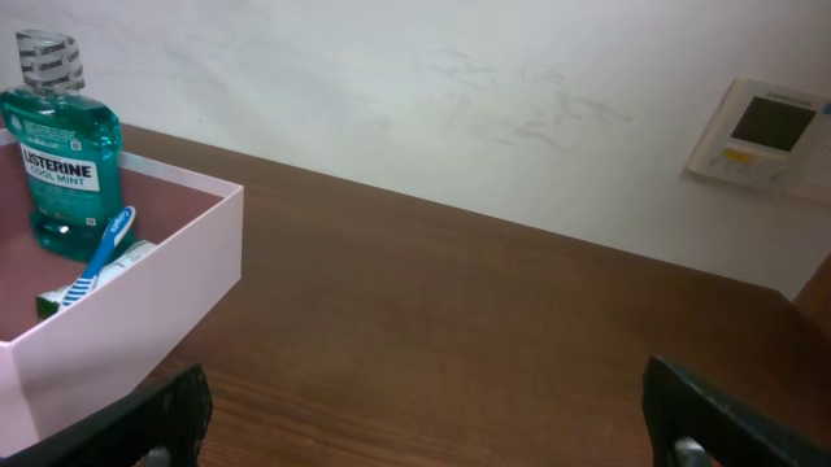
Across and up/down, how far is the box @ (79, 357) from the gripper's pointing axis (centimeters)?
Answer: left 17.2 cm / down 7.7 cm
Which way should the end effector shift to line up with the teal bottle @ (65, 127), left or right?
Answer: left
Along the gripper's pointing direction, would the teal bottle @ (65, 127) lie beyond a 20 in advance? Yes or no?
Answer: no
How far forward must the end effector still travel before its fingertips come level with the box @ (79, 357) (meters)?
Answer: roughly 0.096 m
